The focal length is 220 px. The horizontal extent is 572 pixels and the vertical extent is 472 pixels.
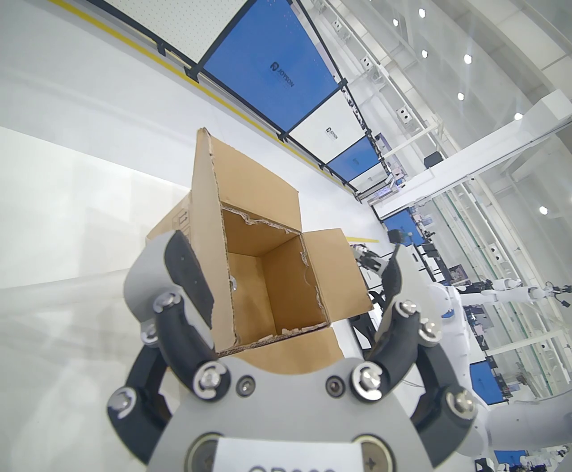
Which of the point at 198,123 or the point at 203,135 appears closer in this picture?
the point at 203,135

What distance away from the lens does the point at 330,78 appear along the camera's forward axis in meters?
2.523

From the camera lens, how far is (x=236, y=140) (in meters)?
2.112

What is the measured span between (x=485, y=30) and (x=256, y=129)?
738.1 cm

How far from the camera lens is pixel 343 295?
494mm

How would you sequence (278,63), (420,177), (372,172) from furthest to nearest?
(420,177) → (372,172) → (278,63)

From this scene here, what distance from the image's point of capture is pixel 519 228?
5.908 metres

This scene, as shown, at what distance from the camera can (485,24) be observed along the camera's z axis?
188.42 inches

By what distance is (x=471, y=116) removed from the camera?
6.306 m

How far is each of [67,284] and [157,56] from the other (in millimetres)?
2237

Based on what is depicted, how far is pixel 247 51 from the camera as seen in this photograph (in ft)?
6.386

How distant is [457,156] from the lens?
570.9 centimetres

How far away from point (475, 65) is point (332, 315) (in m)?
8.993

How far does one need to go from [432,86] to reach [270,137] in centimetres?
757.1

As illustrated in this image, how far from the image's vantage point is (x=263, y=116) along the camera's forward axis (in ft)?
8.992

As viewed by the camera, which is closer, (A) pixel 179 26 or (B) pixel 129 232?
(B) pixel 129 232

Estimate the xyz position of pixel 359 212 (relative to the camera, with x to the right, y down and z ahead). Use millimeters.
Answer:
(1709, -594, 5321)

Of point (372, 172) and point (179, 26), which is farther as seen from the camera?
point (372, 172)

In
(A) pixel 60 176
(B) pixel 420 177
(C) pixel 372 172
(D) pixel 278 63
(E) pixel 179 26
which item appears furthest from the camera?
(B) pixel 420 177

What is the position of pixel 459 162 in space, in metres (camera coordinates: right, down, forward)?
(4.645, -2.047, 5.697)

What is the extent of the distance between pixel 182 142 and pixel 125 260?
143.1cm

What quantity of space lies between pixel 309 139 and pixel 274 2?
1863mm

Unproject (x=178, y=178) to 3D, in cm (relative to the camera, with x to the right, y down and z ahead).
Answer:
(-70.0, -36.2, 131.3)
